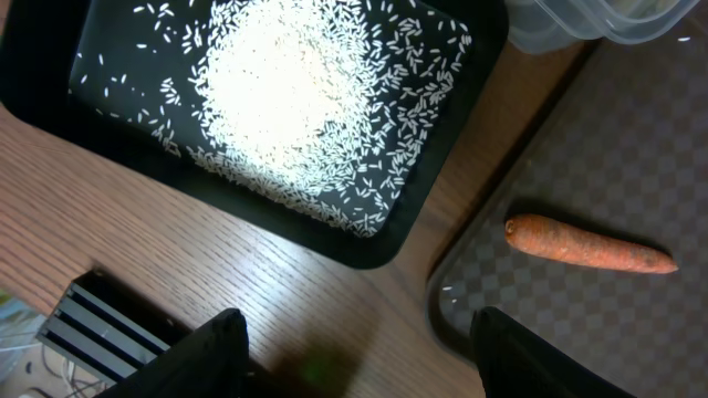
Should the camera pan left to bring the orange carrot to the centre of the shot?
no
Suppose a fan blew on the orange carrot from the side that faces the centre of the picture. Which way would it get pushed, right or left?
right
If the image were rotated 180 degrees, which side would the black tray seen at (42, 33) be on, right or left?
right
